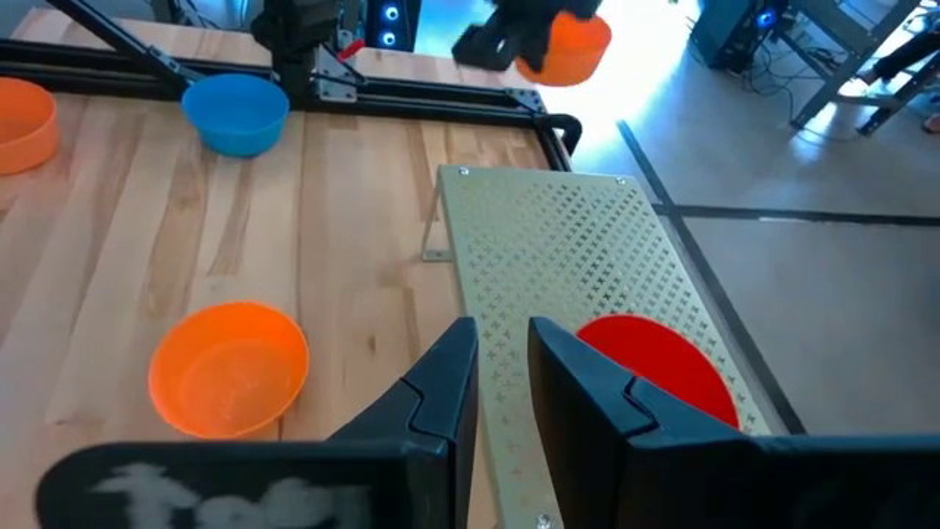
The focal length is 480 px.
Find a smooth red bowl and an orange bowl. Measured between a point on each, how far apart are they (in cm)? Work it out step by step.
Smooth red bowl: pixel (638, 343), depth ≈ 33.8 cm
Orange bowl: pixel (229, 365), depth ≈ 42.8 cm
Difference in the image plane ≈ 33.6 cm
Depth difference = 42.8 − 33.8 = 9.0 cm
Distance = √(difference in the image plane² + depth difference²) = √(33.6² + 9.0²) = 34.8 cm
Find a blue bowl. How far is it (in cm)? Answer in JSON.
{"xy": [237, 105], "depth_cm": 62.8}
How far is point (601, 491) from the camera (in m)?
0.067
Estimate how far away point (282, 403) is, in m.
0.416
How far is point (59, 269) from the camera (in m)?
0.451
